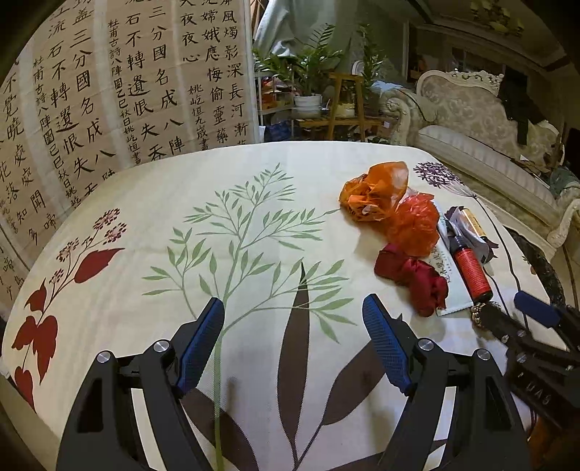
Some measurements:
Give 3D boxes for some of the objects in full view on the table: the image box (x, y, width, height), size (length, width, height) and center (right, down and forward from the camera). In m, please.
- dark red scrunchie: [374, 244, 74, 73]; [0.065, 0.026, 0.029]; [0.091, 0.034, 0.149] m

